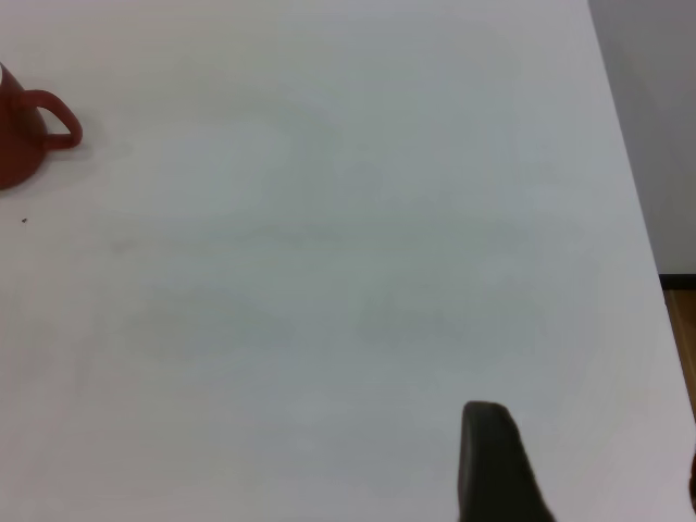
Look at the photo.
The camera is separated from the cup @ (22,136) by 557 mm.
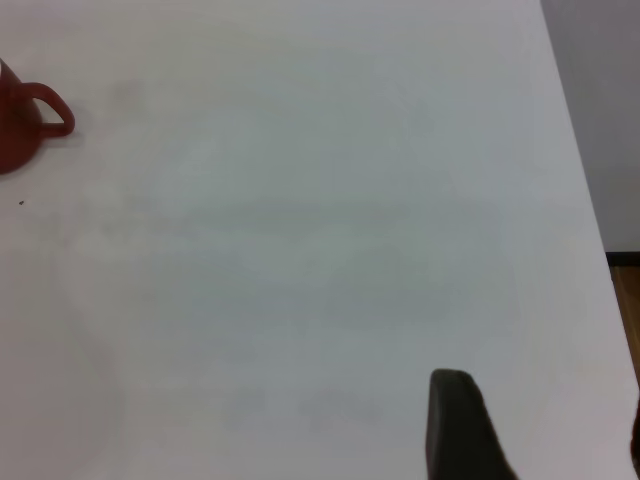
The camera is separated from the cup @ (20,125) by 559 mm.
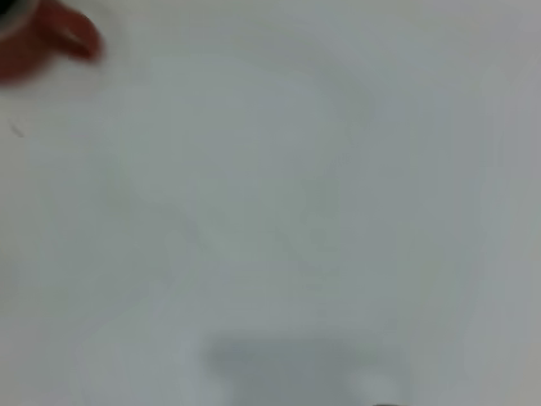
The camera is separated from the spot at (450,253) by 621 mm.
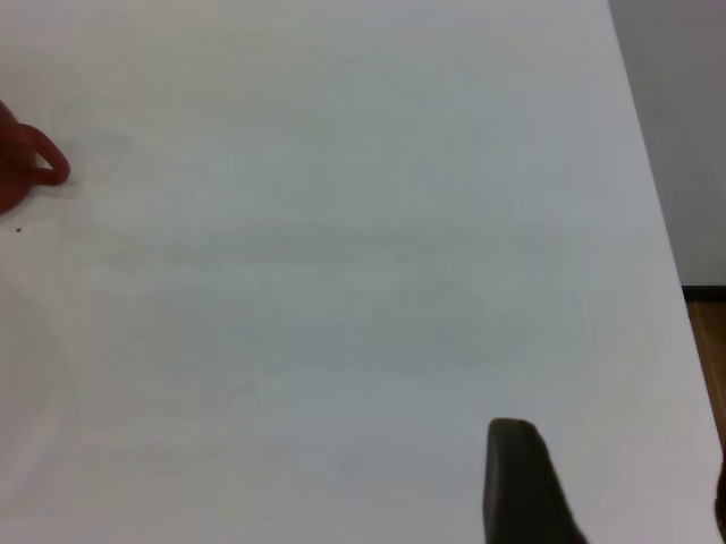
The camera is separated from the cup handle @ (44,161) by 587 mm.
